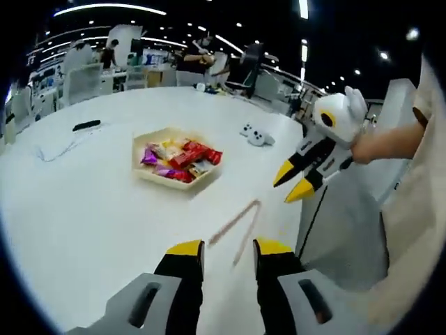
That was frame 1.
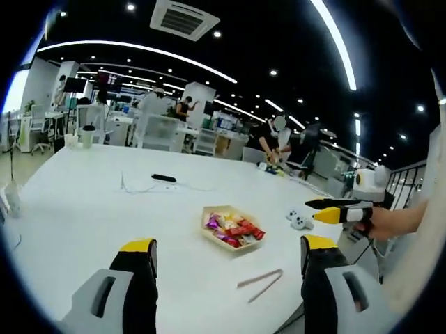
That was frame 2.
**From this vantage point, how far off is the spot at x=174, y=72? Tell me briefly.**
Approximately 430 centimeters.

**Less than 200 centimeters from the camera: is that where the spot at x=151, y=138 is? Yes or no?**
Yes

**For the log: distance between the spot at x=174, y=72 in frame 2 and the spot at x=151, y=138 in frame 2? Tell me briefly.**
Straight line: 425 centimeters.

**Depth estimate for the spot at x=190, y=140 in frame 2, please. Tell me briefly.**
Looks like 330 centimeters.

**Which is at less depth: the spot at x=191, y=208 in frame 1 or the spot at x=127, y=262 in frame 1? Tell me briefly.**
Closer: the spot at x=127, y=262 in frame 1

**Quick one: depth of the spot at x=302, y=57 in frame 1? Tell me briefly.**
Somewhere near 308 centimeters.

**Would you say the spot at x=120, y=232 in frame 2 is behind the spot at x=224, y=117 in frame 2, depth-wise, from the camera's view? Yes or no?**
No

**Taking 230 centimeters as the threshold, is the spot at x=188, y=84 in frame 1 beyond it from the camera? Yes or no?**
No

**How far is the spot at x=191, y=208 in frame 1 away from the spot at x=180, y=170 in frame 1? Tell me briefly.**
About 8 centimeters.

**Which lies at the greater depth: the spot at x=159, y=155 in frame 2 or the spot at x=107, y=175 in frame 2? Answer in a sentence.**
The farther one is the spot at x=159, y=155 in frame 2.

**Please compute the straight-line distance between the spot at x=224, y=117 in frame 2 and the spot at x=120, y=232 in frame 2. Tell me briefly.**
Somewhere around 535 centimeters.

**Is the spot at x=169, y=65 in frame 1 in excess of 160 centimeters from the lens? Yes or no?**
Yes

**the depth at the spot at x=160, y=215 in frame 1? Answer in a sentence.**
That's 21 centimeters.

